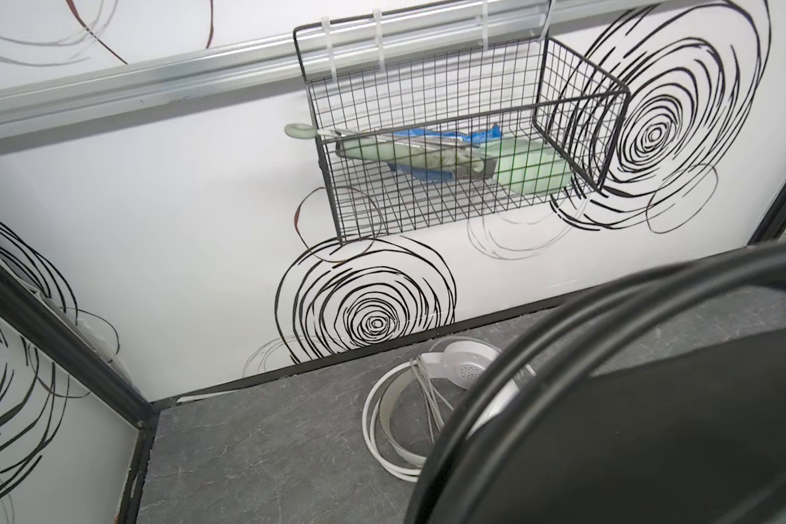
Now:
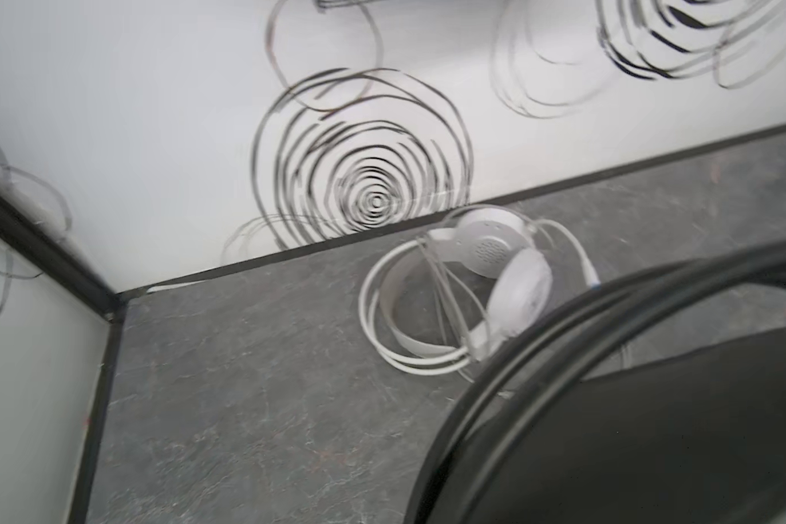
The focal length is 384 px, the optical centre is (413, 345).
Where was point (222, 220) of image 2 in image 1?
[246, 342]
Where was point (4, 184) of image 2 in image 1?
[74, 322]
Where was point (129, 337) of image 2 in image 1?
[159, 445]
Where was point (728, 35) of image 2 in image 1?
[653, 200]
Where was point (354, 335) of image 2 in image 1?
[356, 444]
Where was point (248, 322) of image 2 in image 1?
[265, 431]
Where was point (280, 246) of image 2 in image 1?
[294, 360]
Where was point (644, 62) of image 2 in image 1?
[589, 220]
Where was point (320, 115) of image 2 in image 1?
[332, 265]
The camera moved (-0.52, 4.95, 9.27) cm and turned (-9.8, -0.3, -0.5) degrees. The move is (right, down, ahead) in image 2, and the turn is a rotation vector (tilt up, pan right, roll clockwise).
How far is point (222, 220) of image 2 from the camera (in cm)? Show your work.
Same point in image 1: (246, 342)
Lens distortion: small, but non-square pixels can throw off triangulation
Depth by eye ~ 55.4 cm
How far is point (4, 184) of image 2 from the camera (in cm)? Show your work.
Same point in image 1: (74, 322)
Lens distortion: small, but non-square pixels can throw off triangulation
Depth by eye ~ 46.1 cm
